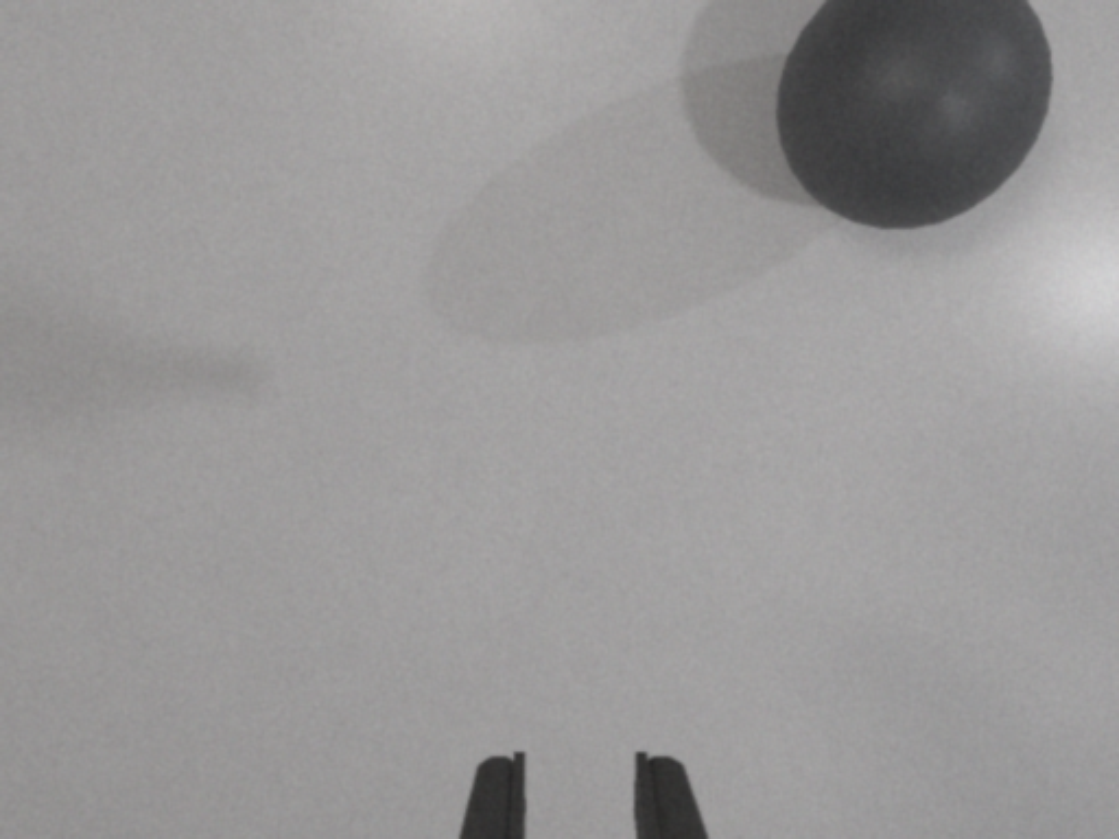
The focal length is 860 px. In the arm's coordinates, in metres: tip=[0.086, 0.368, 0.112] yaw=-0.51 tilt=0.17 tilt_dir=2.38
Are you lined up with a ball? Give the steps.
Ball: pixel (912, 105)
Spot straight below the gripper: (651, 421)
Gap right in the image ≈ 0.052 m
Gap up in the image ≈ 0.083 m
Image right, in the arm's axes = (cos(yaw), sin(yaw)) = (cos(-0.51), sin(-0.51)) = (0.873, -0.488)
Image up, in the arm's axes = (-sin(yaw), cos(yaw)) = (0.488, 0.873)
Move = gap right × image right + gap up × image up = 0.052 × (0.873, -0.488) + 0.083 × (0.488, 0.873) = (0.086, 0.047) m
Target = tip + move = (0.086, 0.368) + (0.086, 0.047) = (0.172, 0.415) m
Length of the move = √(0.086² + 0.047²) = 0.098 m
Lined up (within 0.02 m)? 0.098 ≥ 0.02, so no
